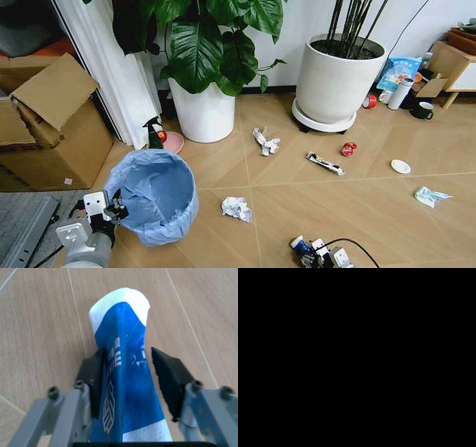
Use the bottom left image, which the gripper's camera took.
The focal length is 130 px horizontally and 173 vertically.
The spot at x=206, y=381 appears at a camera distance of 16.0 cm.
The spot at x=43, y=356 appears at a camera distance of 14.6 cm.
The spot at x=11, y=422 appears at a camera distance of 12.8 cm.
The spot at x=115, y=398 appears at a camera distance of 9.9 cm.
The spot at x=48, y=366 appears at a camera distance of 14.4 cm.
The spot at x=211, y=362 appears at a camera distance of 16.6 cm.
